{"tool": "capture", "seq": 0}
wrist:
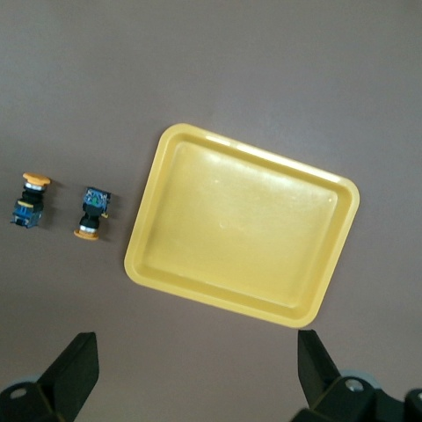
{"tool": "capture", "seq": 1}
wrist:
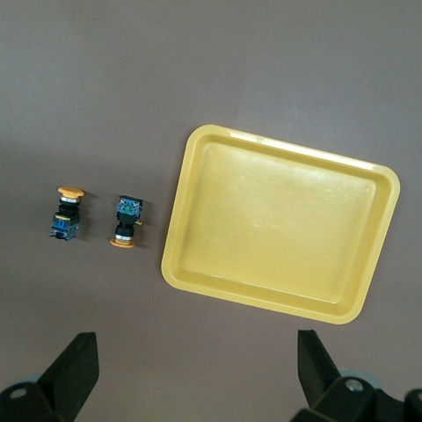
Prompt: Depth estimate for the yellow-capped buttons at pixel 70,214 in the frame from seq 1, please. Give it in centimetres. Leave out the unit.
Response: 53.4

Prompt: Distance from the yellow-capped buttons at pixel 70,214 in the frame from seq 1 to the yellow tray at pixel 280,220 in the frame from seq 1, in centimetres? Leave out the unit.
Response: 33.5

